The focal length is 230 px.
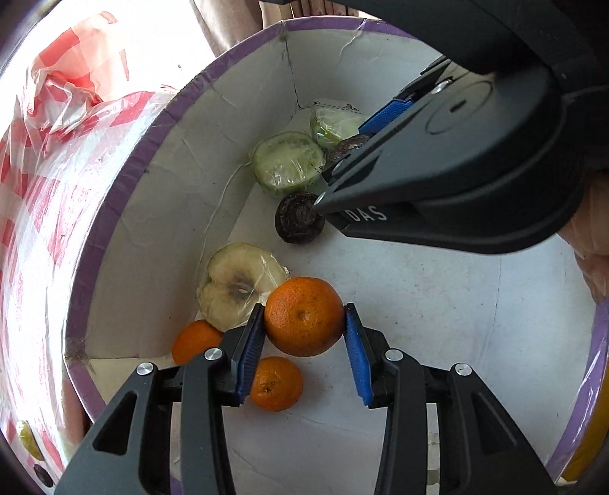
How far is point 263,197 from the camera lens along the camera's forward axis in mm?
201

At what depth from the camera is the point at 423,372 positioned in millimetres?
64

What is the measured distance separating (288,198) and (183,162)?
7.8 centimetres

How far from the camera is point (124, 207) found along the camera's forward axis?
0.311 feet

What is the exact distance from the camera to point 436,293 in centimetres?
15.4

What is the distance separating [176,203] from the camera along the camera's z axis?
0.435ft

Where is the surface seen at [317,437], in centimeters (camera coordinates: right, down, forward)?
(0.8, 13.4, 13.2)

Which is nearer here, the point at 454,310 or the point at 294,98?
the point at 454,310

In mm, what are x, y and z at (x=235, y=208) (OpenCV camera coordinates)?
(-60, -38, 194)

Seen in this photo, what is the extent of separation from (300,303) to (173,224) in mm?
97

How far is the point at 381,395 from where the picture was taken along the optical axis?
0.061 meters

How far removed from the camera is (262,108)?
0.592ft

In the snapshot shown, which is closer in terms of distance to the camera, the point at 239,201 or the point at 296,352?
the point at 296,352

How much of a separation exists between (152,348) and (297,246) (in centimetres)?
13.3

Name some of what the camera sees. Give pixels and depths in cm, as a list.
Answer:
- smaller orange (276, 383): 12.4 cm
- dark round fruit (299, 218): 16.5 cm
- white box (160, 213): 12.1 cm

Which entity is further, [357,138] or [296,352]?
[357,138]

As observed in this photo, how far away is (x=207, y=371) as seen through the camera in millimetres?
65

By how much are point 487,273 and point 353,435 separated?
0.539 feet
